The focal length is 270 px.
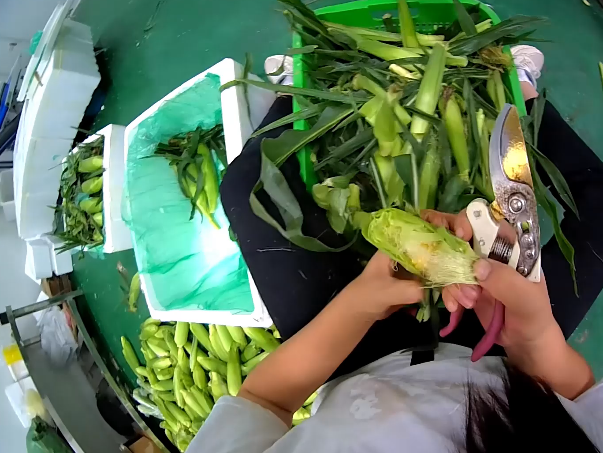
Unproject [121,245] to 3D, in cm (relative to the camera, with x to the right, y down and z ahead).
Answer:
(-60.0, 5.9, 75.6)

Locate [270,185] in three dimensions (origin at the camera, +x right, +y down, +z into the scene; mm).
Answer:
(-44, -57, 370)

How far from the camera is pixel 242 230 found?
397 millimetres

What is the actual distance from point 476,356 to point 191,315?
61.5 centimetres

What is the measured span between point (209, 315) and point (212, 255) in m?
0.36

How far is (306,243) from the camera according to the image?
0.36 metres

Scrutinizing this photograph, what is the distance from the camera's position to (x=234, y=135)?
1.704 feet

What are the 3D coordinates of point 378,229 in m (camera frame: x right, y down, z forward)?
(0.057, 0.002, 0.194)

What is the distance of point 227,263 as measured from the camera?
2.965ft

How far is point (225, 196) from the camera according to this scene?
410 millimetres

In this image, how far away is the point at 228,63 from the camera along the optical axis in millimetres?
508

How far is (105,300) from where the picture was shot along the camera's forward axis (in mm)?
1418

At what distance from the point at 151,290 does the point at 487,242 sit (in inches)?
32.45

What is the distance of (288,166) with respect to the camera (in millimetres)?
423

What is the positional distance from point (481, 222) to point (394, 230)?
0.06 metres

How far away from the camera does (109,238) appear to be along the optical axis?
0.76 m

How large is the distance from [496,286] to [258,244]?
0.31 m

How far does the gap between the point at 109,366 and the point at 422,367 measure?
245.5cm
